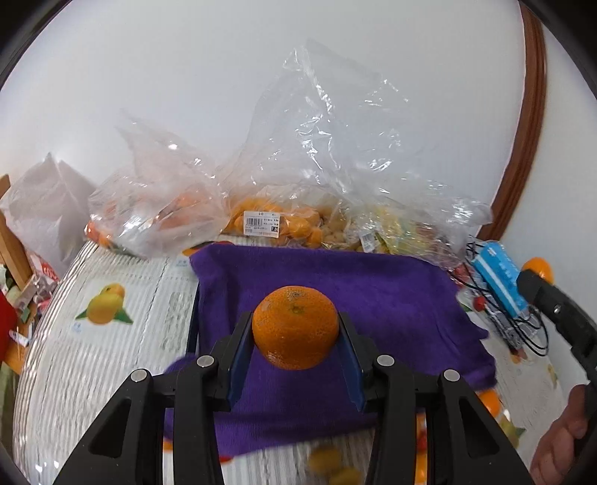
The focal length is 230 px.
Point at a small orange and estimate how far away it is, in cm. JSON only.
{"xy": [295, 320], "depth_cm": 9.6}
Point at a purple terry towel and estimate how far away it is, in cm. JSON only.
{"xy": [401, 302], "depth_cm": 28.9}
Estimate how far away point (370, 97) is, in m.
0.23
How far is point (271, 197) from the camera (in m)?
0.30
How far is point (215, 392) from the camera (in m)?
0.07
